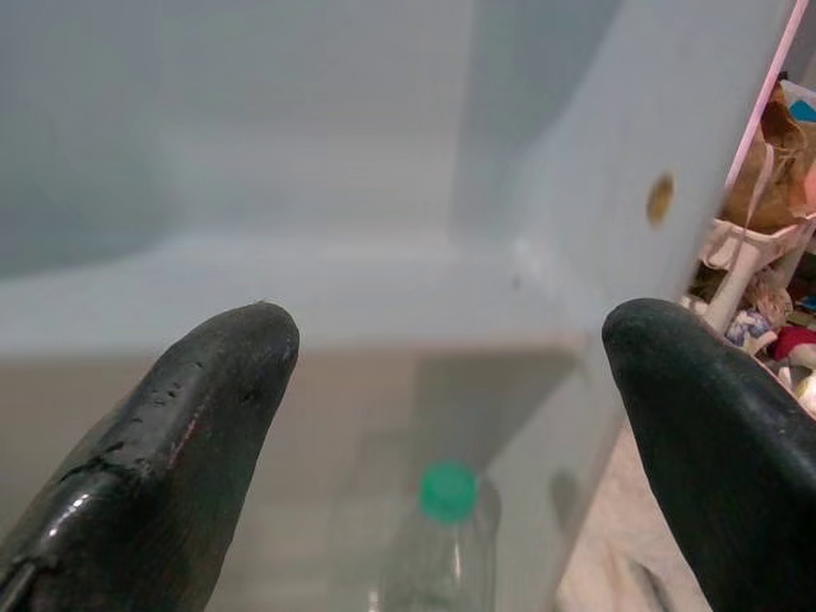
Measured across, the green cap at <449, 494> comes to 3.0 centimetres.
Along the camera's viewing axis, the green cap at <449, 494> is 26.7 centimetres out.
